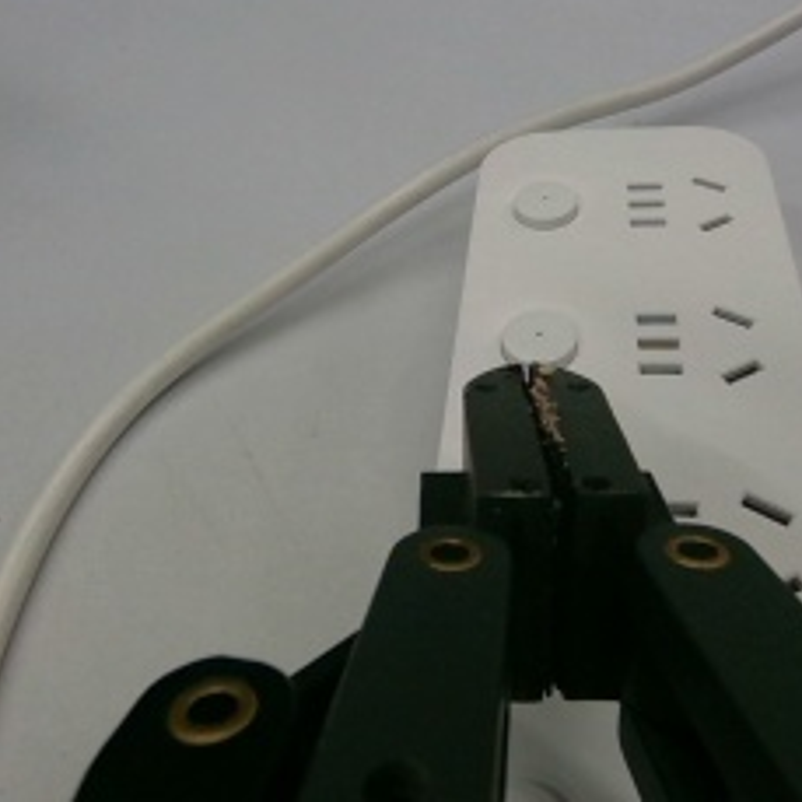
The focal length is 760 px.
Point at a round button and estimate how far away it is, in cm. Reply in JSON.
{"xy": [537, 337], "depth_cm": 14.3}
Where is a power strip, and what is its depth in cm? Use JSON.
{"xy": [632, 278], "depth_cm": 15.2}
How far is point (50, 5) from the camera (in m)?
0.373
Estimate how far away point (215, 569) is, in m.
0.154
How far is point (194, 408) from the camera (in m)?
0.183
